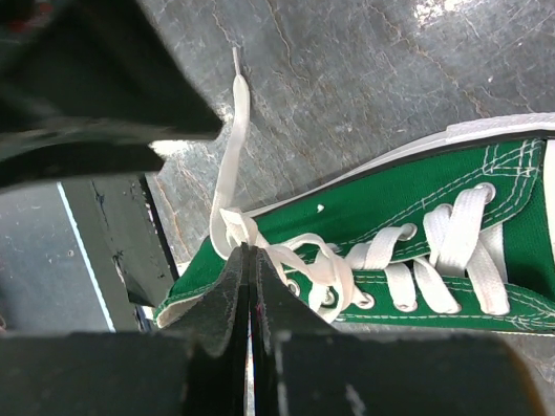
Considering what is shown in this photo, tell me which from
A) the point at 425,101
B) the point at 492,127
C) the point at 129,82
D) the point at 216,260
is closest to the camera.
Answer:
the point at 129,82

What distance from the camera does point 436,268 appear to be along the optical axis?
0.168m

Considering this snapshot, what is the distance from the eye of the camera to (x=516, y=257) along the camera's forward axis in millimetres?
159

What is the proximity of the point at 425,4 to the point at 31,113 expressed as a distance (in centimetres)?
17.3

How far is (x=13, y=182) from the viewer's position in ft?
0.562

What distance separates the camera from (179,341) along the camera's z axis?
3.5 cm

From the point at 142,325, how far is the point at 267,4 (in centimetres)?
29.7

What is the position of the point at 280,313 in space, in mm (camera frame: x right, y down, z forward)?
(1, 23, 88)

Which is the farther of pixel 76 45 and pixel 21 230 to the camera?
pixel 21 230

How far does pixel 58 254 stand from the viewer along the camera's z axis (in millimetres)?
437

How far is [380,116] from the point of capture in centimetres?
21.6

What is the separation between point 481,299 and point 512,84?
0.095 m

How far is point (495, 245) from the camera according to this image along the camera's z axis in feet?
0.531

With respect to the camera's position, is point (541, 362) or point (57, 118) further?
point (541, 362)

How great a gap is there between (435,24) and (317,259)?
0.122 m

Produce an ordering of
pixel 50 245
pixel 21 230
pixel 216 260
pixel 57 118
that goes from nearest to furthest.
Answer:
pixel 57 118 → pixel 216 260 → pixel 50 245 → pixel 21 230

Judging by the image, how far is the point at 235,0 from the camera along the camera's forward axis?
245 millimetres

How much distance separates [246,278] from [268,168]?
157 millimetres

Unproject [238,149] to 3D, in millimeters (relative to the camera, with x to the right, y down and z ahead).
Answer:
(-26, -38, 267)

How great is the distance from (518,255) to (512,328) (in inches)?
1.43

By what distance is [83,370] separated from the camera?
0.032 m

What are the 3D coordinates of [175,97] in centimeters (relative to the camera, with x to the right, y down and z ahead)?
(-4.2, -4.5, 16.5)

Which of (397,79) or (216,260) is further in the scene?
(216,260)
